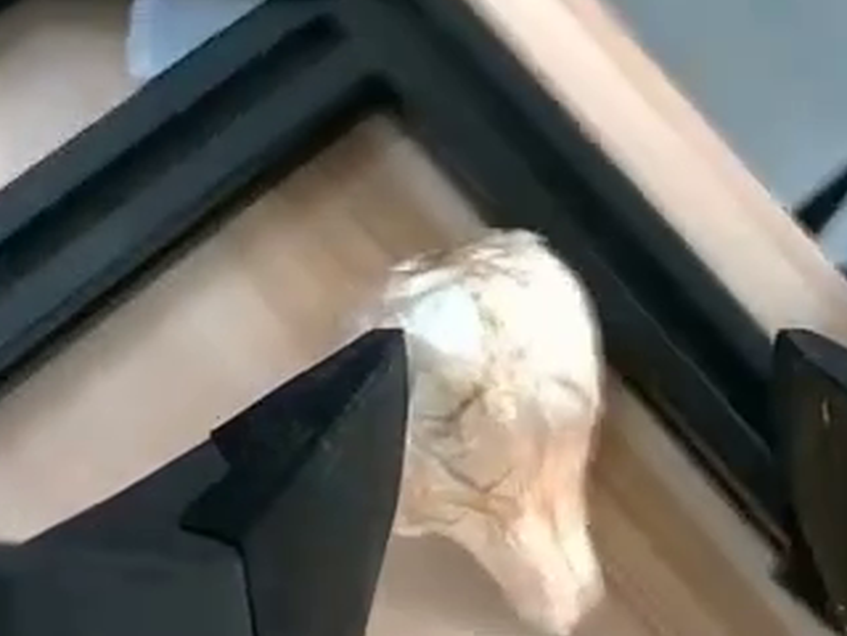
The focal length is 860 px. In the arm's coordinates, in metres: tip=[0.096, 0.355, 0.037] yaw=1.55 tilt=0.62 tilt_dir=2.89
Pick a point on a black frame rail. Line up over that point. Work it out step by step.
Black frame rail: at (543, 194)
Where the gripper would land: (572, 383)
Offset right in the picture: about -0.001 m
Offset up in the picture: about 0.033 m
Picture right, in the arm's axes = (cos(yaw), sin(yaw)) = (cos(1.55), sin(1.55)) = (0.021, 1.000)
Picture up, in the arm's axes = (-sin(yaw), cos(yaw)) = (-1.000, 0.021)
Move = offset right * picture right + offset up * picture up = -0.001 * (0.021, 1.000) + 0.033 * (-1.000, 0.021) = (-0.033, 0.000) m
Target = tip + move = (0.096, 0.355) + (-0.033, 0.000) = (0.063, 0.355) m
Distance to move = sqrt((-0.033)^2 + 0.000^2) = 0.033 m
Already lined up (within 0.02 m)? 0.033 >= 0.02, so no
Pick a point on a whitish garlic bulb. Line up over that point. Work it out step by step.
Whitish garlic bulb: at (496, 401)
Where the gripper would land: (572, 383)
Offset right in the picture: about -0.011 m
Offset up in the picture: about -0.003 m
Picture right, in the arm's axes = (cos(yaw), sin(yaw)) = (cos(1.55), sin(1.55)) = (0.021, 1.000)
Picture up, in the arm's axes = (-sin(yaw), cos(yaw)) = (-1.000, 0.021)
Move = offset right * picture right + offset up * picture up = -0.011 * (0.021, 1.000) + (-0.003) * (-1.000, 0.021) = (0.003, -0.011) m
Target = tip + move = (0.096, 0.355) + (0.003, -0.011) = (0.099, 0.344) m
Distance to move = sqrt(0.003^2 + (-0.011)^2) = 0.011 m
Already lined up (within 0.02 m)? 0.011 < 0.02, so yes
